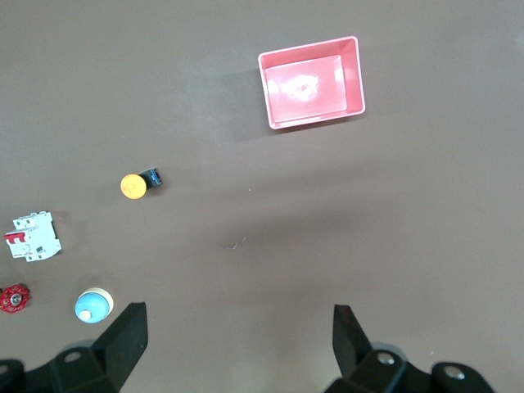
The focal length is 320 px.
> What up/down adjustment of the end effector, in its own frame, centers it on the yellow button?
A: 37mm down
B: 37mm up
B
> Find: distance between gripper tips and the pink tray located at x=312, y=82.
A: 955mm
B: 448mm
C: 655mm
B
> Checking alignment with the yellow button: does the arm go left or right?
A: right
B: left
B
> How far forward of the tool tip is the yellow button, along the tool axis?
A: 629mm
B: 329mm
B
